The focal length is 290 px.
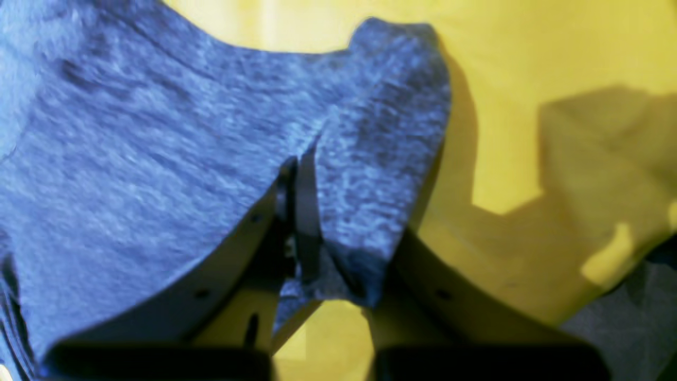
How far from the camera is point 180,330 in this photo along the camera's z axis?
1.93 inches

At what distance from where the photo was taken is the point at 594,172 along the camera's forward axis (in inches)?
5.02

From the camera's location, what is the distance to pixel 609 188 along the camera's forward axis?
0.127 m

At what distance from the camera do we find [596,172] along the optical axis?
0.127m

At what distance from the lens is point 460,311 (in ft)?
0.187

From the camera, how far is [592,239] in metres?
0.132

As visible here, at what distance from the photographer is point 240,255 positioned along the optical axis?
0.236ft

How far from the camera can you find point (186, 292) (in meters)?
0.060

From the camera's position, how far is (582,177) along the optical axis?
12.9cm
